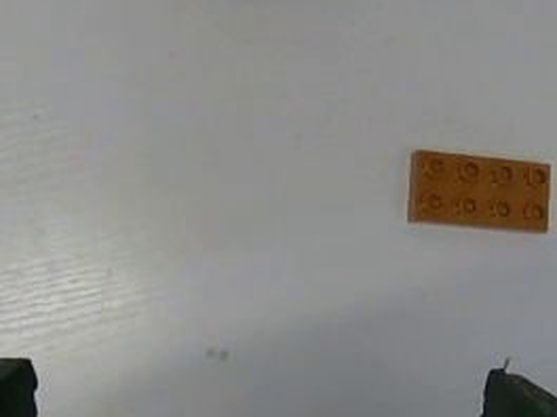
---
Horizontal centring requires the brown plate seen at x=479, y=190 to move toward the left.
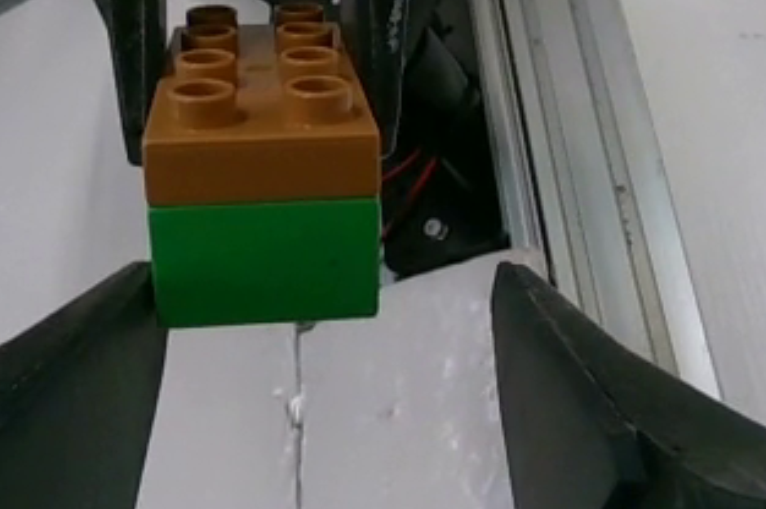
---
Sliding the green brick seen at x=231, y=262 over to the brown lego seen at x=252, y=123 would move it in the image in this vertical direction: up.
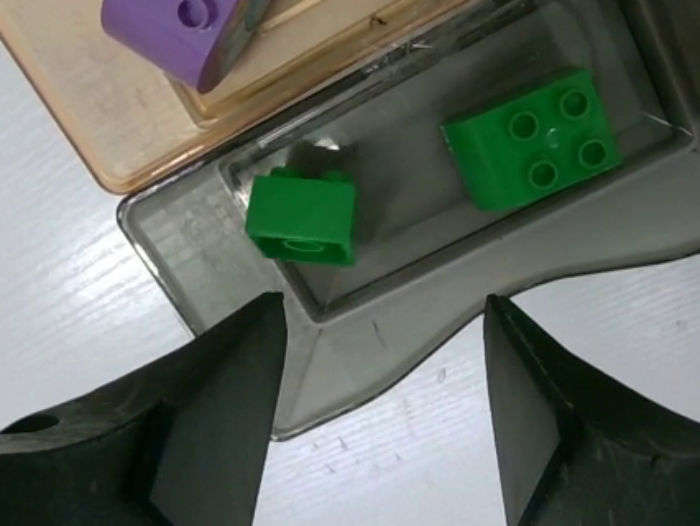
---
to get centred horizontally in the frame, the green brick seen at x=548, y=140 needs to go left.
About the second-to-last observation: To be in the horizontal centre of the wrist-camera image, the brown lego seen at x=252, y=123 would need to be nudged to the right.
